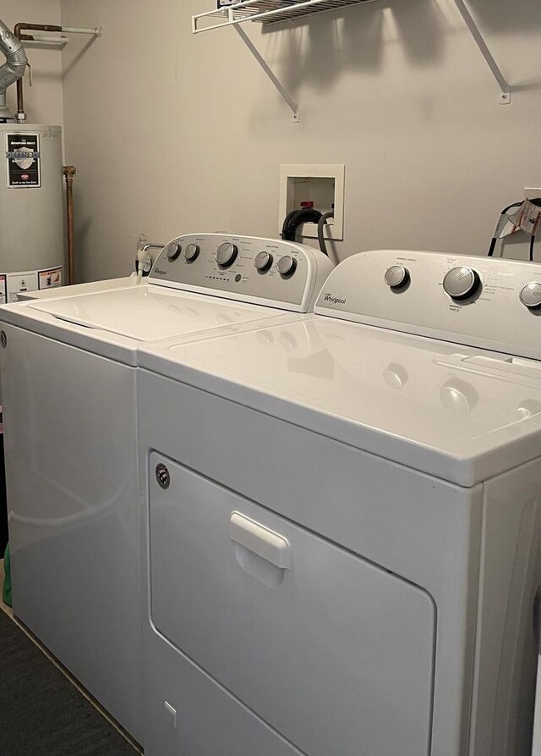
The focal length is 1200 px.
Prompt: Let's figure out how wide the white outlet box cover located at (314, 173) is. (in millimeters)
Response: 229 mm.

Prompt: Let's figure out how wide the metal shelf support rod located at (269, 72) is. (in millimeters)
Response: 18 mm.

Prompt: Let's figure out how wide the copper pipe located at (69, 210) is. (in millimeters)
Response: 19 mm.

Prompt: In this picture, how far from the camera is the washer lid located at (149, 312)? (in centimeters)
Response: 319.4 cm.

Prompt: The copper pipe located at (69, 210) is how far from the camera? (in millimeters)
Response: 4530 mm.

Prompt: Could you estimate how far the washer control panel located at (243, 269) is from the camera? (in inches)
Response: 131.4 in.

